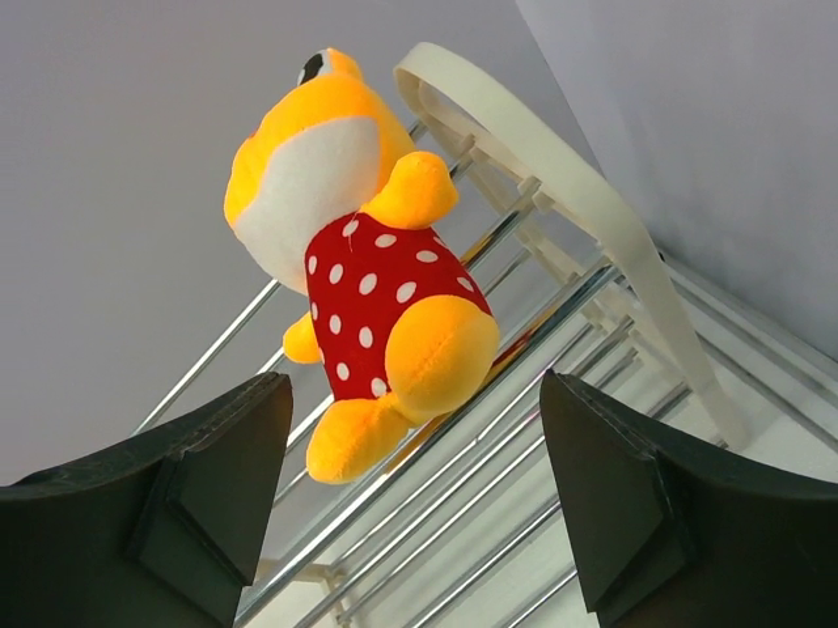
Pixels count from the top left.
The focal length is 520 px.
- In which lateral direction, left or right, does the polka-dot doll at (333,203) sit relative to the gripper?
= left
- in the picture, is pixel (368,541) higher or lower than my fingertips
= lower
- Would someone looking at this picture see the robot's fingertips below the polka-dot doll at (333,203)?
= yes
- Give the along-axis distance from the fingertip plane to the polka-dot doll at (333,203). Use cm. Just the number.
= 9
